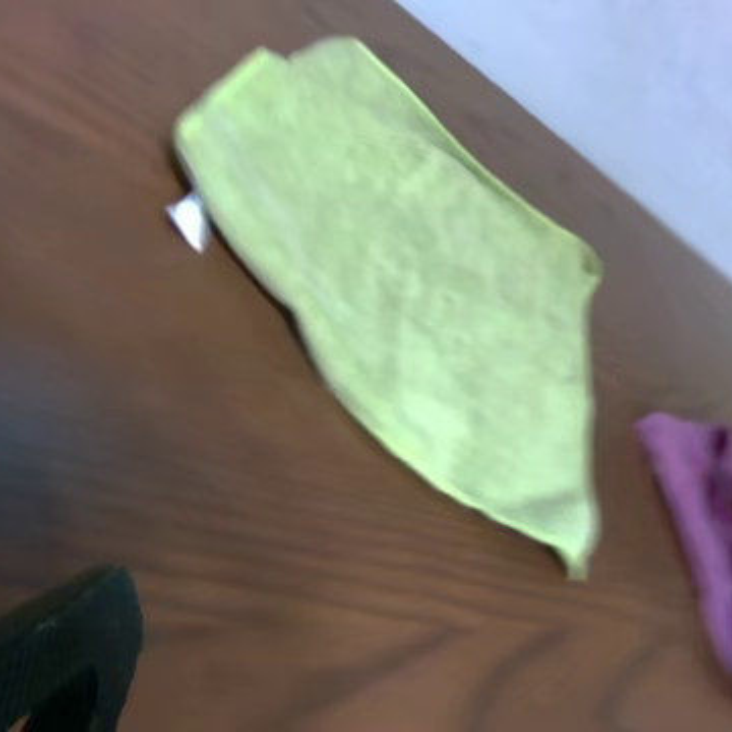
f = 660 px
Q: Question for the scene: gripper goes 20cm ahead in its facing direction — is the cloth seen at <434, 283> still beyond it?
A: Yes
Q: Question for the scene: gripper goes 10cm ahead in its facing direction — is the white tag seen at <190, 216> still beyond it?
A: Yes
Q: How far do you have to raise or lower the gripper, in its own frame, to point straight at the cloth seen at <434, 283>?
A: Go 0.061m down.
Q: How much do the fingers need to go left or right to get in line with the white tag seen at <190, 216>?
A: 0.105m to the left or so.
